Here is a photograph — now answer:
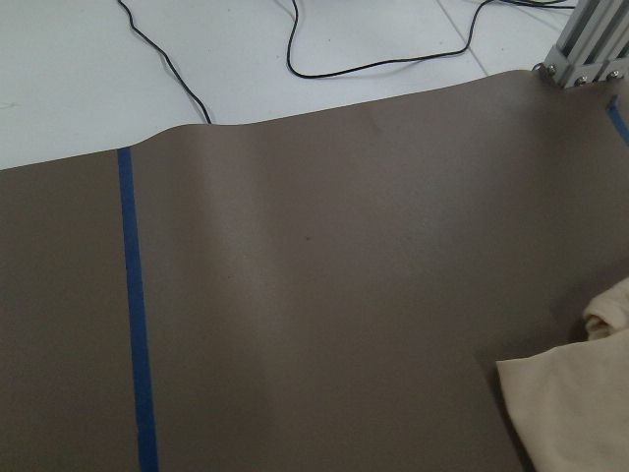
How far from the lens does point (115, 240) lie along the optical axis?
318mm

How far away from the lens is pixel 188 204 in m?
0.33

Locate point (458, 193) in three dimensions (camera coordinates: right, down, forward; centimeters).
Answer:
(10.7, -3.4, 34.3)

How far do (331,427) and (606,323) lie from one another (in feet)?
0.62

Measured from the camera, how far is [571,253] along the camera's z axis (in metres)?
0.32

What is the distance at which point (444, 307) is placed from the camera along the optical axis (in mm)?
297

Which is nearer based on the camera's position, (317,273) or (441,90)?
(317,273)

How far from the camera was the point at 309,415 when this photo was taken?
26.2cm

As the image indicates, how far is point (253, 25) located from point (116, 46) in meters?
0.18

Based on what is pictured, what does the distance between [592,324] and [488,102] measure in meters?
0.20

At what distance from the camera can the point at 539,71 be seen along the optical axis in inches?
16.00

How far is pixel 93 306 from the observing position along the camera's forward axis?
29.4 cm

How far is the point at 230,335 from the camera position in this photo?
0.934ft

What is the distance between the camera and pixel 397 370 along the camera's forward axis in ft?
0.91

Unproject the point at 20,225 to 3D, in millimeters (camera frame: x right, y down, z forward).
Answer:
(-208, -9, 322)

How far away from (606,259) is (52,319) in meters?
0.37

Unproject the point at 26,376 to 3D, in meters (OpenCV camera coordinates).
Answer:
(-0.172, 0.082, 0.271)

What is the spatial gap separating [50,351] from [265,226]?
6.12 inches

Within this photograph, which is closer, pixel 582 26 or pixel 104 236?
pixel 104 236

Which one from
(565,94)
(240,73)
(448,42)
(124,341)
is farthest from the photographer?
(448,42)

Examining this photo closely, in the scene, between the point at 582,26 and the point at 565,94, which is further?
the point at 565,94

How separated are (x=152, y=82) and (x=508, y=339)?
0.48 m

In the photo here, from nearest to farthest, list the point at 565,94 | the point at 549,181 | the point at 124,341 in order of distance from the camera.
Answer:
the point at 124,341 < the point at 549,181 < the point at 565,94
